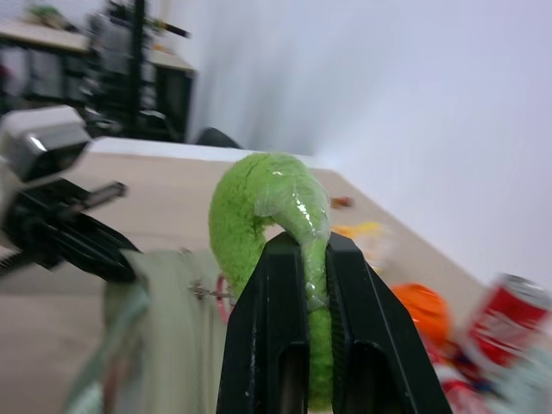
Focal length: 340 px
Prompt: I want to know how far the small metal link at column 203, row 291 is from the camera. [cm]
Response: The depth is 22.1 cm.

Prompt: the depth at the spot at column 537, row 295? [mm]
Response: 335 mm or so.

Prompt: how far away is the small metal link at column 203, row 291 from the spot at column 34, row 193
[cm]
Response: Somewhere around 13.5 cm.

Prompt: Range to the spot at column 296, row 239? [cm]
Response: It's about 8.6 cm away.

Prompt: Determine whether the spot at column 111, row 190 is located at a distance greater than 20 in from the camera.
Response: No

